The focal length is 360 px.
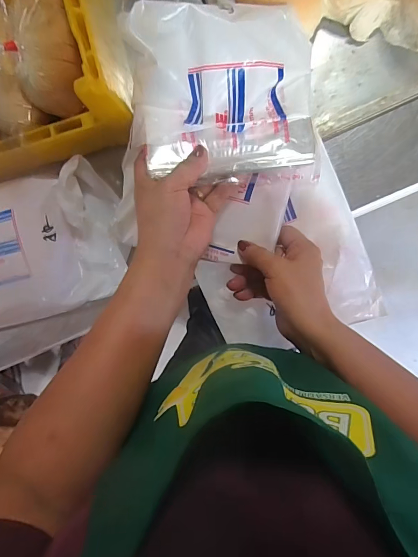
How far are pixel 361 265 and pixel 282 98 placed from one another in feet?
0.620

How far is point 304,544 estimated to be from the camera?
15.5cm

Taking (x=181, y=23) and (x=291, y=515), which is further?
(x=181, y=23)

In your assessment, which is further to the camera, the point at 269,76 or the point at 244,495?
the point at 269,76

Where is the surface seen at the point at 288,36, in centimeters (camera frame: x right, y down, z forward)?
(7.4, -22.4, 33.4)

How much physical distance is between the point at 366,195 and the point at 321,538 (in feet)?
1.126

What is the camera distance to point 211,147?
0.337m

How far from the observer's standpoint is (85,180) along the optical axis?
1.365 ft

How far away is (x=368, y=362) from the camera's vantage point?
0.955 ft

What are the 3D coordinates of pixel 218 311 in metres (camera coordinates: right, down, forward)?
(0.011, 0.039, 0.420)

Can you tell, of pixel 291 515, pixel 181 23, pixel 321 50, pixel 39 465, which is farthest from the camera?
pixel 321 50

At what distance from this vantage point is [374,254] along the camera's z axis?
106.5 cm

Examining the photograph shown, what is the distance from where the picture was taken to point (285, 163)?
332 mm

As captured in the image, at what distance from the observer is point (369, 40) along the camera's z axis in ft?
1.248

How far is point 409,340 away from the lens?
1.049 m

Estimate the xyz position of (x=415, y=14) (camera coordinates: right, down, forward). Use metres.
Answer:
(0.197, -0.253, 0.344)

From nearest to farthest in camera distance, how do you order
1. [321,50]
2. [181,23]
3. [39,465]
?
[39,465] < [181,23] < [321,50]

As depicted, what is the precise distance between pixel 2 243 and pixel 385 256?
1.005 metres

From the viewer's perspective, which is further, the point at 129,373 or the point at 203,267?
the point at 203,267

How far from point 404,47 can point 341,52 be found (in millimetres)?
63

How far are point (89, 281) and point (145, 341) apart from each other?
0.169 m

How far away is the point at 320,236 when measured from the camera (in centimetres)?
38.3

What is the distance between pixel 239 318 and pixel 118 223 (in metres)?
0.169
